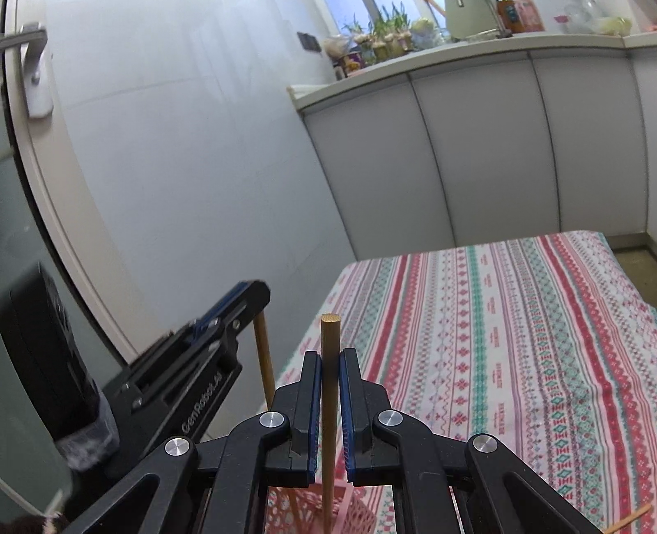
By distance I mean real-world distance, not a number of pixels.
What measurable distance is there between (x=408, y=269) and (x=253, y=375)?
0.42 meters

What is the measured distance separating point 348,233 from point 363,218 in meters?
0.09

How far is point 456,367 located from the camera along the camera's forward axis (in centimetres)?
34.5

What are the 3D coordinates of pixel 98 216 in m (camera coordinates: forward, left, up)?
(0.285, 0.288, 0.073)

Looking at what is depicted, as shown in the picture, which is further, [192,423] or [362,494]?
[362,494]

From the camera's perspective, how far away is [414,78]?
0.74 metres

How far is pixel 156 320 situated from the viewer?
34.7 cm

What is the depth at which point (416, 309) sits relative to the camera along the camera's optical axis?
1.558ft

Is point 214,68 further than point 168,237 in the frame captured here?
Yes

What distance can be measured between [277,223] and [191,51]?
1.730 feet

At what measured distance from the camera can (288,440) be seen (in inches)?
2.92

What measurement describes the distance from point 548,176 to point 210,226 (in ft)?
3.33

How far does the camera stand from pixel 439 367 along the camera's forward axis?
35.7 centimetres

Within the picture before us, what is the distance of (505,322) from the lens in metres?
0.37

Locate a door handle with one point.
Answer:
[33,70]

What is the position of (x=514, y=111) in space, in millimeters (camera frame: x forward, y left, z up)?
(675, -579, 506)

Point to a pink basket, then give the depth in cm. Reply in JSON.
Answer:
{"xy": [357, 518], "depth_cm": 16.9}

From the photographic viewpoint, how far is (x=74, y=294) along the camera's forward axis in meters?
0.26

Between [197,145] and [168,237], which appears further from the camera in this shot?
[197,145]
